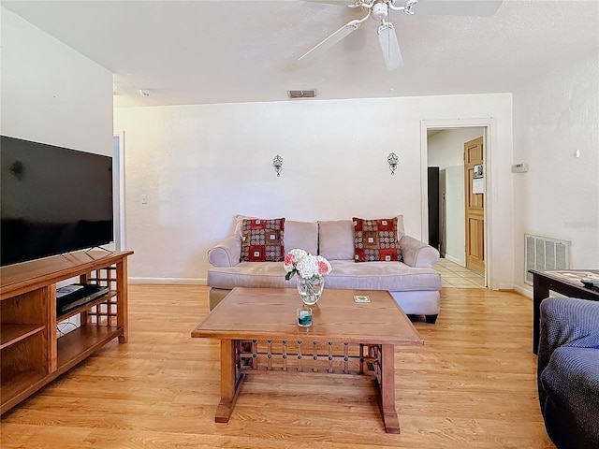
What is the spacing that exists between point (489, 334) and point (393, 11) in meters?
2.43

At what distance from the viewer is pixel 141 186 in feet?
13.5

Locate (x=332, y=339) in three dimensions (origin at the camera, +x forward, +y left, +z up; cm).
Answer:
(146, -15, -52)

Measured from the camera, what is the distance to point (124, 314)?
94.5 inches

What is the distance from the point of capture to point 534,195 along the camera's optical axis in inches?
133

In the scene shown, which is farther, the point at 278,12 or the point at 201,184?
the point at 201,184

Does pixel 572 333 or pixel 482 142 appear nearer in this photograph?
pixel 572 333

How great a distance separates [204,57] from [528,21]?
7.91ft

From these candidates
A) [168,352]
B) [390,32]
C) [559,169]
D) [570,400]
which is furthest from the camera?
[559,169]

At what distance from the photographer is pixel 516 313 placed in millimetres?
2977

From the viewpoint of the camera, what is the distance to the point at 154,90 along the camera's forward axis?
3459mm

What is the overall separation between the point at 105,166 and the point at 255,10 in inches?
60.9

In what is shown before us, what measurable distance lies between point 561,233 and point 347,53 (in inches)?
101

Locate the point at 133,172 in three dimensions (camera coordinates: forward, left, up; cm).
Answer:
(412, 214, 67)

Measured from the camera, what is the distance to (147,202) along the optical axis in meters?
4.12

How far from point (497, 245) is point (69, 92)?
179 inches

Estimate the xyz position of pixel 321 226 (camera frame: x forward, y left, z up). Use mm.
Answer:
(3516, -242, -26)

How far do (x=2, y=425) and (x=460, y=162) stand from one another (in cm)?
590

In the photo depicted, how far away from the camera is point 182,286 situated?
4043 mm

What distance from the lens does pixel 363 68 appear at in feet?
9.73

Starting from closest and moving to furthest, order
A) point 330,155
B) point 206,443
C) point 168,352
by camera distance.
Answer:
point 206,443
point 168,352
point 330,155

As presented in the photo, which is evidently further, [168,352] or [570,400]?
[168,352]

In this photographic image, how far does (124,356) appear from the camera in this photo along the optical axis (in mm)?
2193
